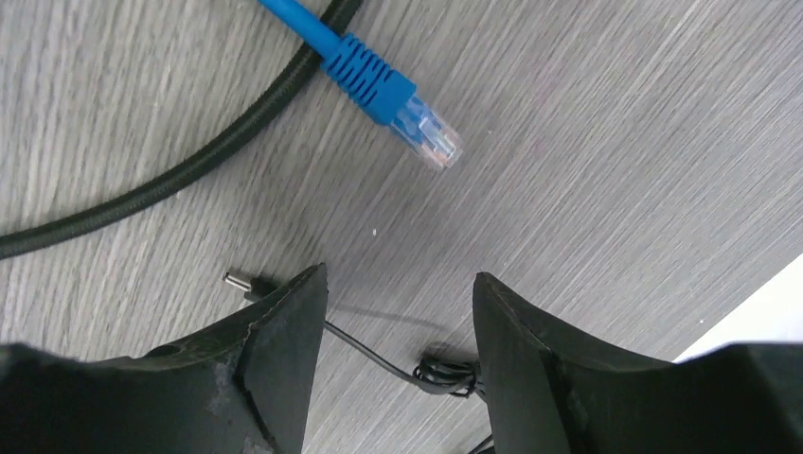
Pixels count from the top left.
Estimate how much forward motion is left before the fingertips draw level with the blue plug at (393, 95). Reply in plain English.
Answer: Measured along the approach axis, the fingertips are short of the blue plug at (393, 95) by 1.1 cm.
